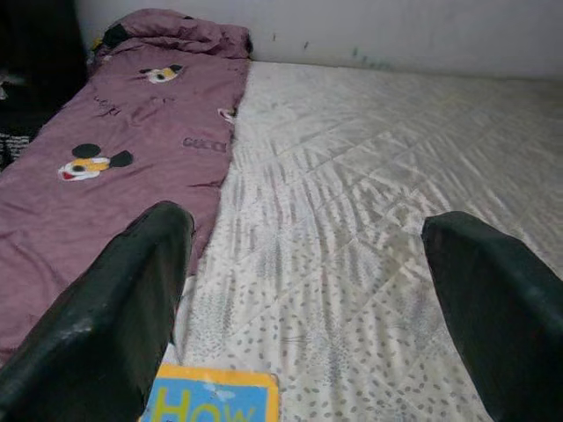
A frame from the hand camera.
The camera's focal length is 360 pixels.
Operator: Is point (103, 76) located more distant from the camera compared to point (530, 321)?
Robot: yep
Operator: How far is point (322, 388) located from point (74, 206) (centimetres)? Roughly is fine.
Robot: The distance is about 51 centimetres.
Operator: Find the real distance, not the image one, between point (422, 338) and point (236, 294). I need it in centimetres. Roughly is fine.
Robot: My estimate is 27 centimetres.
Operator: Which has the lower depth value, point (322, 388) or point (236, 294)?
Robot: Point (322, 388).
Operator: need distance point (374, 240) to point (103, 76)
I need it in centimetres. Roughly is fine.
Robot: I get 90 centimetres.
